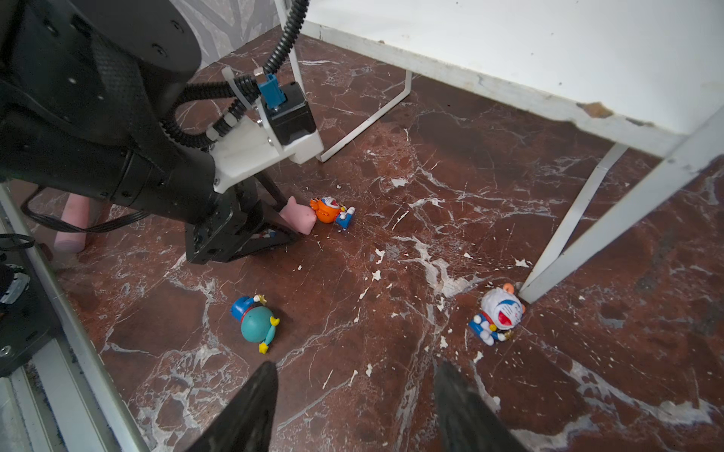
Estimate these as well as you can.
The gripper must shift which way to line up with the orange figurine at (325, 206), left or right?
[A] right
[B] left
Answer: B
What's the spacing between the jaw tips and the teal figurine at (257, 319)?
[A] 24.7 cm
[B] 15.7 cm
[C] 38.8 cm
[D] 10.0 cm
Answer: B
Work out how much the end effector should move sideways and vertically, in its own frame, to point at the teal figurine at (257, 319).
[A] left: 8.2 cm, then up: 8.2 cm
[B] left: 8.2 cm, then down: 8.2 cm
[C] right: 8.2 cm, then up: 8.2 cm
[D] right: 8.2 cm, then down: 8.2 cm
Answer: B
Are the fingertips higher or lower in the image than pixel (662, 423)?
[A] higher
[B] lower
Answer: A
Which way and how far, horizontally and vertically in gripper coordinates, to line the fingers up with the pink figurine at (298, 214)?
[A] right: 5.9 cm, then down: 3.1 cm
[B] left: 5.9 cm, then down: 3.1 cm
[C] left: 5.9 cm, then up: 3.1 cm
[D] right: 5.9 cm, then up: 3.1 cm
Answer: B
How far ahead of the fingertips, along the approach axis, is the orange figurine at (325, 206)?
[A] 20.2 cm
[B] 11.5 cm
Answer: A
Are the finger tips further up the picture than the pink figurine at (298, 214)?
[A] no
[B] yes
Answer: A
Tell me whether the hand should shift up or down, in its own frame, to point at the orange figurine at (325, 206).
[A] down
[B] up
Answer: A
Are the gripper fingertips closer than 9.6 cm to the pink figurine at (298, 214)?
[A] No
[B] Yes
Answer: A
